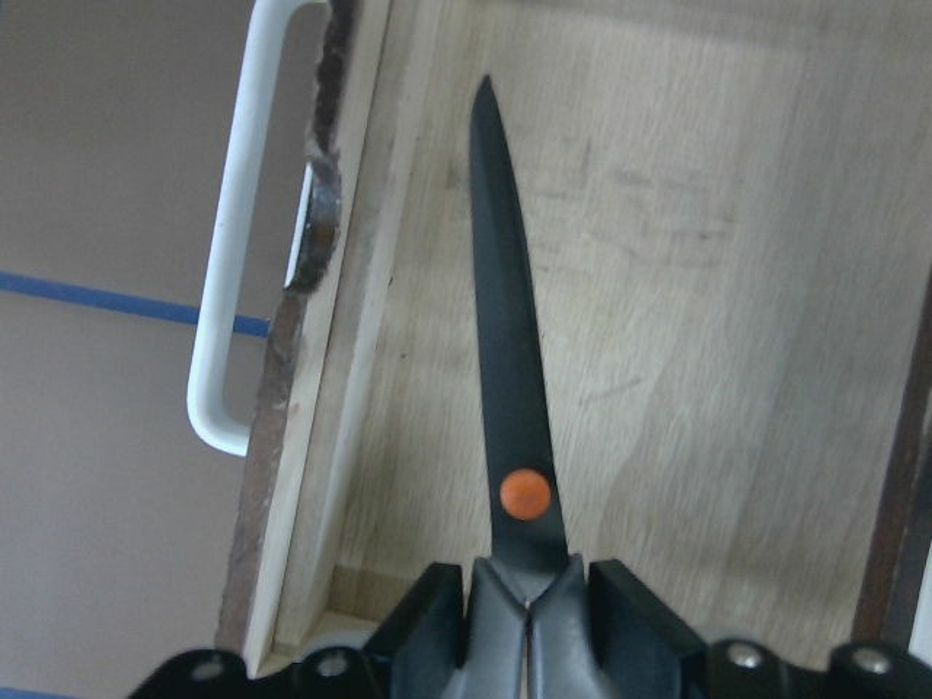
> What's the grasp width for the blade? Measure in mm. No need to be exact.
13 mm
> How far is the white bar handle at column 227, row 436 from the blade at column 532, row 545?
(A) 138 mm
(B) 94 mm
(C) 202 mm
(A)
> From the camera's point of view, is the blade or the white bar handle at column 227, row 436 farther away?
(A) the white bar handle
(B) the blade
(A)
